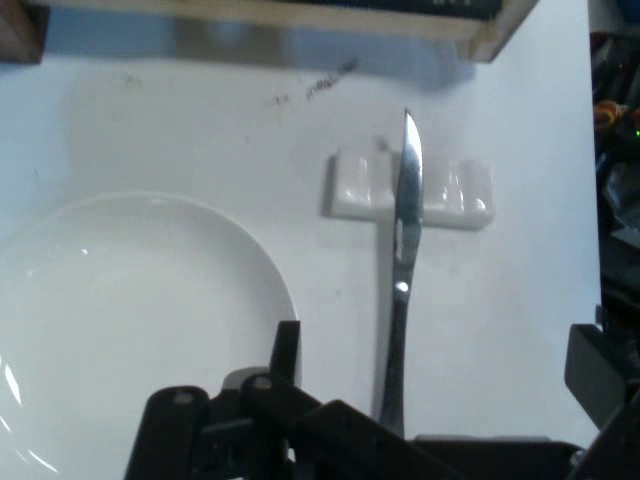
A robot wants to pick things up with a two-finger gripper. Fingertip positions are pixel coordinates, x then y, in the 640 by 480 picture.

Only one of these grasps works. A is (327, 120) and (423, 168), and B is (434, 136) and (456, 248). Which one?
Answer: B

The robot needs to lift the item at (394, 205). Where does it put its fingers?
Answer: [[434, 147], [448, 234]]

